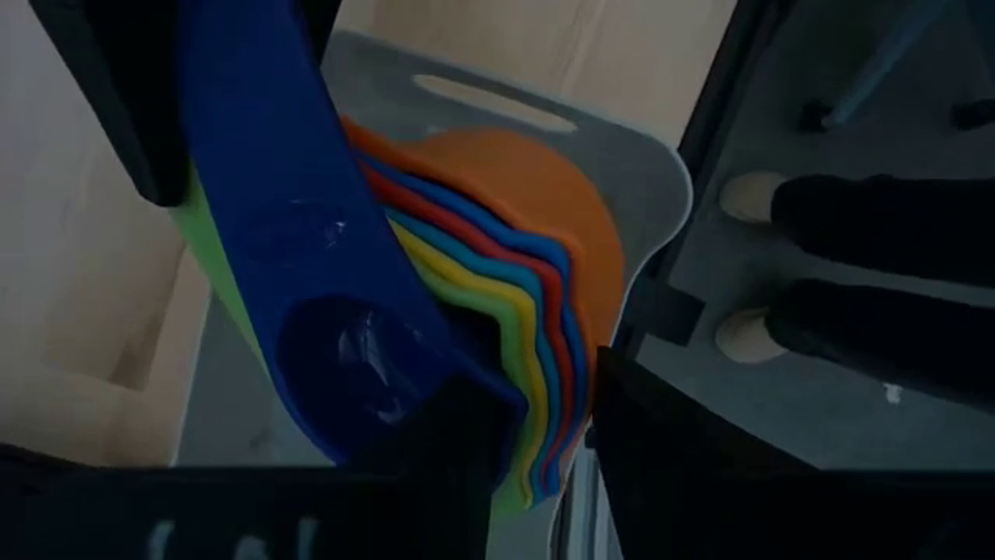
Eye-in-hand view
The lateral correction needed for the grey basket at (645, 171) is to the right.
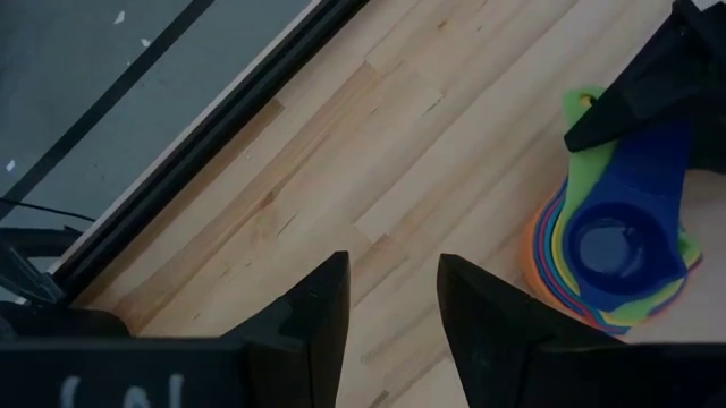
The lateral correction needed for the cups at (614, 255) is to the right.
